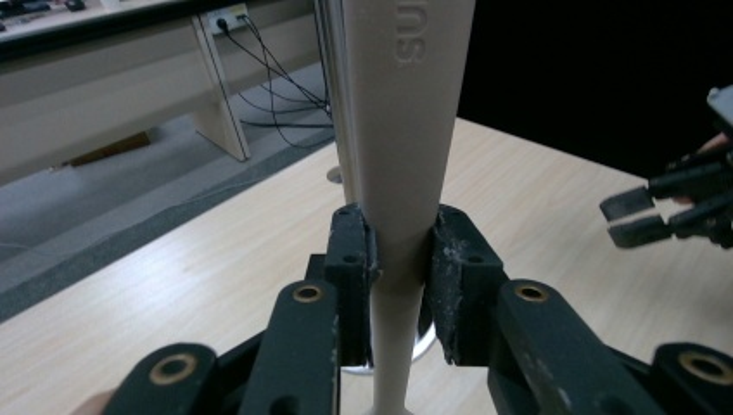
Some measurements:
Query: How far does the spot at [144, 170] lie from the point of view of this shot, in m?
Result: 1.87
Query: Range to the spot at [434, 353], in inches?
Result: 13
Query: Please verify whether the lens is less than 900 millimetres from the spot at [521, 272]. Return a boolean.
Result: True
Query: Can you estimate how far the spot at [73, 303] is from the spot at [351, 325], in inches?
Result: 19
